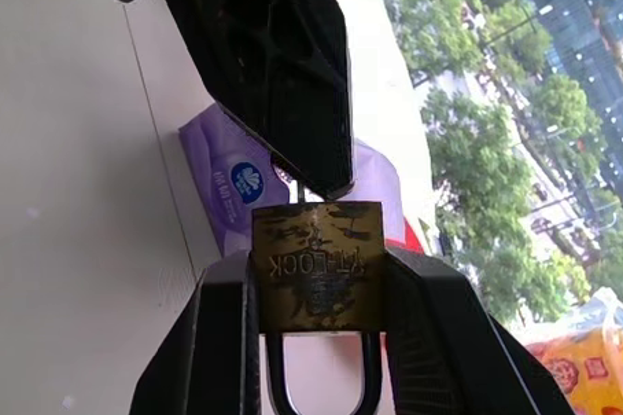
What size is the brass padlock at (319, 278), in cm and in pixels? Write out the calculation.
Physical span ≈ 2.2 cm
Opposite edges: (319, 204), (319, 330)
Apparent span = 330 - 204 = 126 px
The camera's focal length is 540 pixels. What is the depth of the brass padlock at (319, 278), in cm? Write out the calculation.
Depth = focal length · physical span / apparent span = 540 · 2.2 / 126 = 9.4 cm
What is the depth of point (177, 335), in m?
0.07
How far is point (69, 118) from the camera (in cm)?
30.5
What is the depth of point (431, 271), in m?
0.09
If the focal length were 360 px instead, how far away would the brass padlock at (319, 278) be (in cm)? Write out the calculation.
Depth = focal length · physical span / apparent span = 360 · 2.2 / 126 = 6.3 cm
